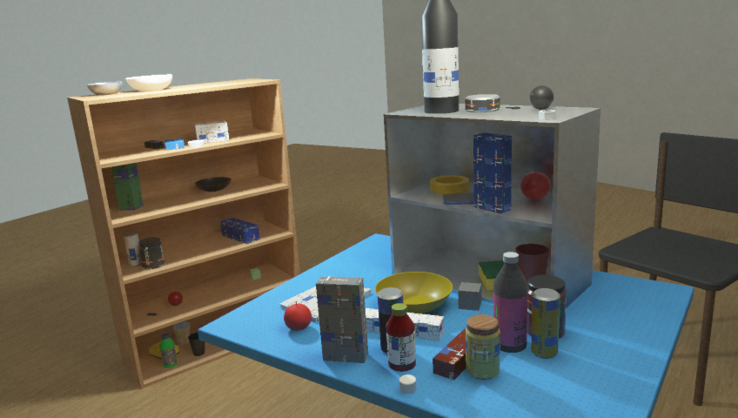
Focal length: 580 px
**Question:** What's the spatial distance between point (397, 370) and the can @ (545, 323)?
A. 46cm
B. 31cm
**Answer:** B

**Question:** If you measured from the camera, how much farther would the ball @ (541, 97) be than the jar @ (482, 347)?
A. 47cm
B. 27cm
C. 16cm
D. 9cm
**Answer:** B

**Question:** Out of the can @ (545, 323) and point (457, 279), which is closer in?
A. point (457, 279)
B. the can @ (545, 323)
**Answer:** B

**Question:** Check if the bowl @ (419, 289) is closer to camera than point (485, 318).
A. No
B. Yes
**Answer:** A

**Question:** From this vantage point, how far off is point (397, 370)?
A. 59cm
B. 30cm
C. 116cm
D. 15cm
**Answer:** C

